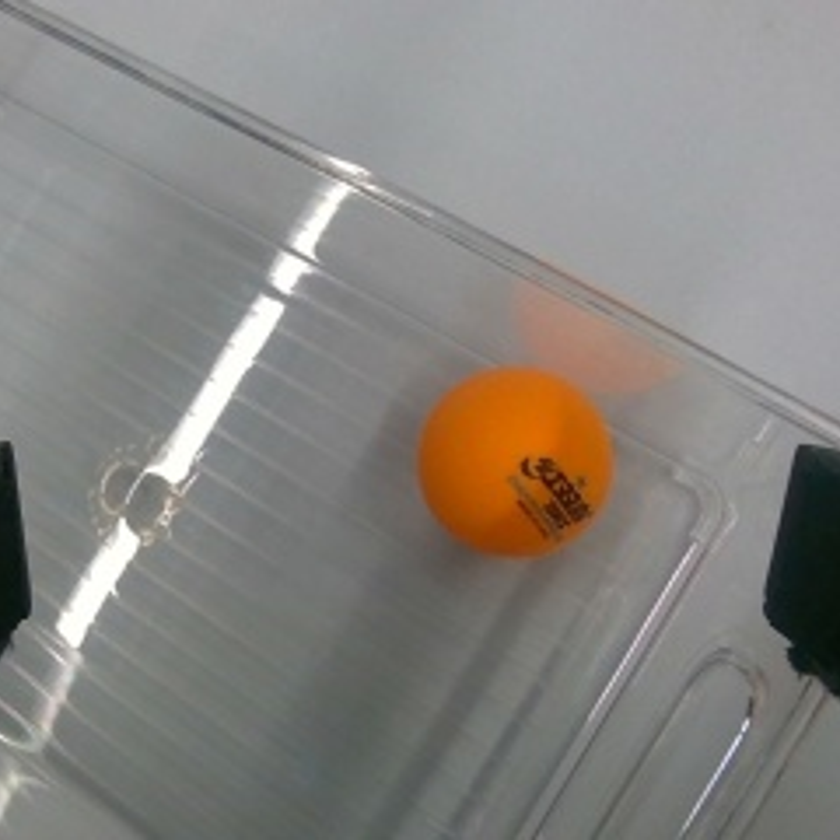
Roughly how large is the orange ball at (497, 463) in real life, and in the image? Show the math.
Actual span ≈ 3.8 cm
Edges: (421, 463), (610, 463)
Apparent span = 610 − 421 = 189 px
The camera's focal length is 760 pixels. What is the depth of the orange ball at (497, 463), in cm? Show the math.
Distance = focal length × actual span ÷ apparent span = 760 × 3.8 ÷ 189 = 15.3 cm
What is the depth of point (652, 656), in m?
0.176
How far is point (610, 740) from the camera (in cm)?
17.6
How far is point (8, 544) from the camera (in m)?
0.082
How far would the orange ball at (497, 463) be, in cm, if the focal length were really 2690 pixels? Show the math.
Distance = focal length × actual span ÷ apparent span = 2690 × 3.8 ÷ 189 = 54.1 cm
